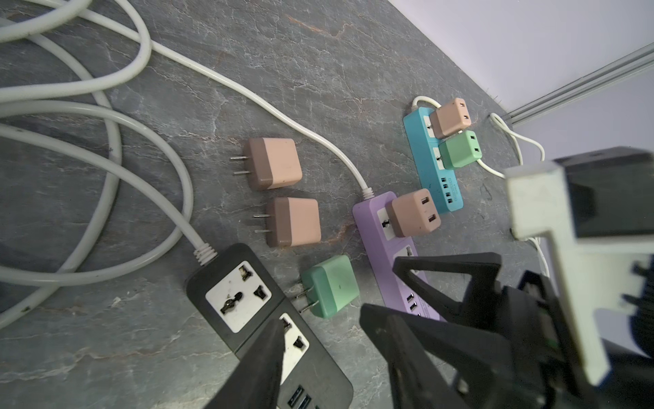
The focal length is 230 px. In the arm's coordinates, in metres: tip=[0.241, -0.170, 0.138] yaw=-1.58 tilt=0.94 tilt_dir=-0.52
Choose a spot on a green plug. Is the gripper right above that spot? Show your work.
Green plug: at (328, 280)
Where the gripper would land: (256, 310)
Error right in the image ≈ 0.065 m
Error up in the image ≈ 0.020 m
Image right, in the arm's axes = (cos(yaw), sin(yaw)) = (cos(-1.58), sin(-1.58)) = (-0.009, -1.000)
Image up, in the arm's axes = (-sin(yaw), cos(yaw)) = (1.000, -0.009)
Move = error right * image right + error up * image up = 0.065 * (-0.009, -1.000) + 0.020 * (1.000, -0.009) = (0.019, -0.065) m
Goal = tip + move = (0.241, -0.170) + (0.019, -0.065) = (0.260, -0.235) m
Length of the move = sqrt(0.019^2 + (-0.065)^2) = 0.068 m
Lined up (within 0.02 m)? 0.068 >= 0.02, so no
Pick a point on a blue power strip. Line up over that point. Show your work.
Blue power strip: at (437, 178)
Where the gripper would land: (256, 310)
Error right in the image ≈ 0.254 m
Error up in the image ≈ 0.156 m
Image right, in the arm's axes = (cos(yaw), sin(yaw)) = (cos(-1.58), sin(-1.58)) = (-0.009, -1.000)
Image up, in the arm's axes = (-sin(yaw), cos(yaw)) = (1.000, -0.009)
Move = error right * image right + error up * image up = 0.254 * (-0.009, -1.000) + 0.156 * (1.000, -0.009) = (0.154, -0.255) m
Goal = tip + move = (0.241, -0.170) + (0.154, -0.255) = (0.395, -0.425) m
Length of the move = sqrt(0.154^2 + (-0.255)^2) = 0.298 m
Lined up already (within 0.02 m)? 0.298 >= 0.02, so no
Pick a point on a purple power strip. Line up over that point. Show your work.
Purple power strip: at (385, 246)
Where the gripper would land: (256, 310)
Error right in the image ≈ 0.136 m
Error up in the image ≈ 0.053 m
Image right, in the arm's axes = (cos(yaw), sin(yaw)) = (cos(-1.58), sin(-1.58)) = (-0.009, -1.000)
Image up, in the arm's axes = (-sin(yaw), cos(yaw)) = (1.000, -0.009)
Move = error right * image right + error up * image up = 0.136 * (-0.009, -1.000) + 0.053 * (1.000, -0.009) = (0.052, -0.136) m
Goal = tip + move = (0.241, -0.170) + (0.052, -0.136) = (0.293, -0.306) m
Length of the move = sqrt(0.052^2 + (-0.136)^2) = 0.146 m
Lined up already (within 0.02 m)? 0.146 >= 0.02, so no
